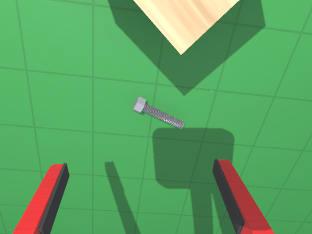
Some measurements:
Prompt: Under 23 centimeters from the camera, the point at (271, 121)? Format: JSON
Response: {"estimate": true}

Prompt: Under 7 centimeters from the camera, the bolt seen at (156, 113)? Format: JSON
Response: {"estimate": false}

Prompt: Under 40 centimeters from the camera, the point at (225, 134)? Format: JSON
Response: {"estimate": true}

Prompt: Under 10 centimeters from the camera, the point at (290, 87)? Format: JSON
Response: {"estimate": false}

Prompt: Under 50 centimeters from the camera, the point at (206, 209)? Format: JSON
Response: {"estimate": true}

